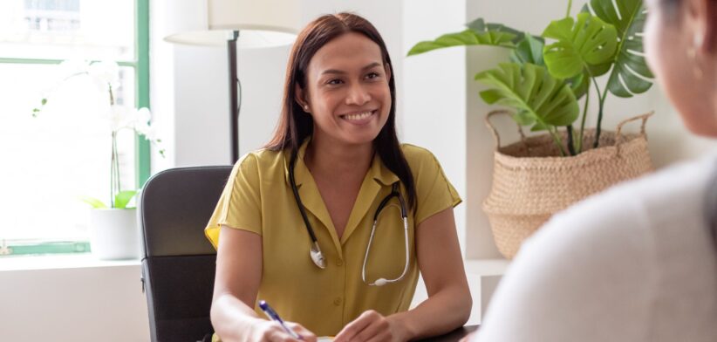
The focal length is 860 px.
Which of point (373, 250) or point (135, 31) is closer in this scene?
point (373, 250)

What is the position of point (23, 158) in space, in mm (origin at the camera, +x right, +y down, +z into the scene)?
(-1302, -49, 3326)

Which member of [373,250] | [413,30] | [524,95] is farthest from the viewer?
[413,30]

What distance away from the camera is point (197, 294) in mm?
1858

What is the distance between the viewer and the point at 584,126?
123 inches

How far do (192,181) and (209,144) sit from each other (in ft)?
4.13

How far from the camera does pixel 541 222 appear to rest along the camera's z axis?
2.78m

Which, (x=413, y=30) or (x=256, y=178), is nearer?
(x=256, y=178)

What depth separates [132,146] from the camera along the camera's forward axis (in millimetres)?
3416

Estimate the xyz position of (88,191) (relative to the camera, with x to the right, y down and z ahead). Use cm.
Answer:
(-107, 8, 340)

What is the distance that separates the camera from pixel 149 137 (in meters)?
3.06

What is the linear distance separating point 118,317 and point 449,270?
158 cm

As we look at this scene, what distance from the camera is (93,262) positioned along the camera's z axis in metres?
2.99

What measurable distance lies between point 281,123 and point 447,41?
1.11m

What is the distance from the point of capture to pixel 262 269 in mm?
1722

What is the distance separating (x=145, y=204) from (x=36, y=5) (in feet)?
5.97

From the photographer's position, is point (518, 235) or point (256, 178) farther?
point (518, 235)

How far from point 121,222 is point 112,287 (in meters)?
0.23

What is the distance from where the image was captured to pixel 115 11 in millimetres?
3404

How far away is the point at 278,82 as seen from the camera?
3256mm

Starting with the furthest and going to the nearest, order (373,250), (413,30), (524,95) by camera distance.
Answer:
(413,30)
(524,95)
(373,250)

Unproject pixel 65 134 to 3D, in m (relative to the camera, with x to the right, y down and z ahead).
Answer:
(-1.15, -0.14, 3.37)

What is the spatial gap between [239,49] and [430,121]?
2.54ft
